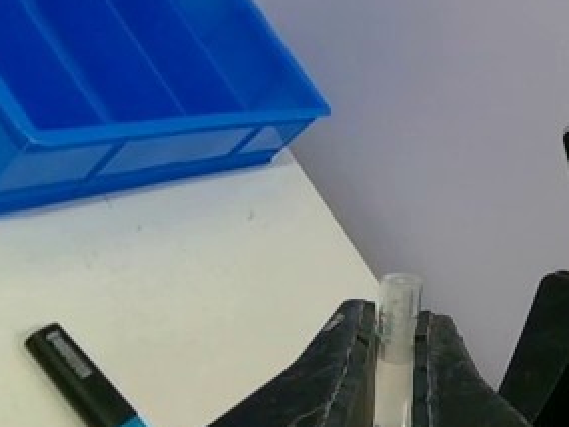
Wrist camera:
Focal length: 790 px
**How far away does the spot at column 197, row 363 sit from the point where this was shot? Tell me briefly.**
I'd estimate 55.6 centimetres.

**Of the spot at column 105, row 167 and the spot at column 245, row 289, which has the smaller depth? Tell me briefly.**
The spot at column 105, row 167 is nearer the lens.

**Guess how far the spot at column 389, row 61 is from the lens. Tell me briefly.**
The spot at column 389, row 61 sits about 80.1 centimetres away.

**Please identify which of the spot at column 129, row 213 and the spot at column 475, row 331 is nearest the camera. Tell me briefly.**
The nearer one is the spot at column 129, row 213.

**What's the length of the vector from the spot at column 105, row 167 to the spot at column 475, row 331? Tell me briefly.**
The distance is about 42.1 centimetres.

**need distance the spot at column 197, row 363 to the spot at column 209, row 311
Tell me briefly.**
It's about 5.0 centimetres.

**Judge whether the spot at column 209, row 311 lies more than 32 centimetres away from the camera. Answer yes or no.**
yes

